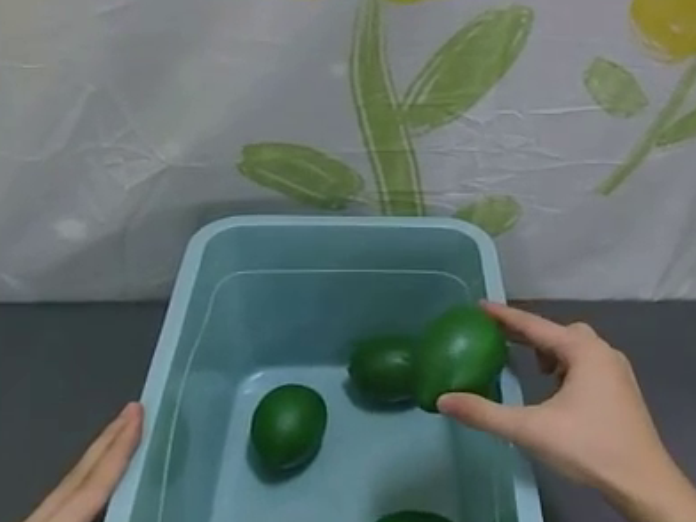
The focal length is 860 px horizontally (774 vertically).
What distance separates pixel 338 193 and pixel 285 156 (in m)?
0.071

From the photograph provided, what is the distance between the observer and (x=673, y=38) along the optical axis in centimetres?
60.5

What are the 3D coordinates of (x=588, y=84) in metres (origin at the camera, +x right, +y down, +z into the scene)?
(0.190, -0.153, 0.647)

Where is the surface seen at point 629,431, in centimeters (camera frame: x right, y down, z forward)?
(15.5, 10.3, 47.8)

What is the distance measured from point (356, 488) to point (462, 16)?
1.325ft

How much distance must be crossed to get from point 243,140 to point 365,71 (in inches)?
4.73

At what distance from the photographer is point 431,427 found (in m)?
0.725

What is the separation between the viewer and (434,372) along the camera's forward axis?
529mm

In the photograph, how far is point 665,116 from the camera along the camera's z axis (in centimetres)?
67.1

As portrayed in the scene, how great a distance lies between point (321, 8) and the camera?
0.581 meters

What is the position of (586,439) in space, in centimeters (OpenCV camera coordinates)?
(13.0, 10.6, 47.5)

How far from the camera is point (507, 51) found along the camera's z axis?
24.90 inches

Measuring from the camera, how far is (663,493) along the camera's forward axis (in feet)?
1.511

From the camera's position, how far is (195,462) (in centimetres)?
70.7

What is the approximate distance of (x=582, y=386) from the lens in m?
0.487
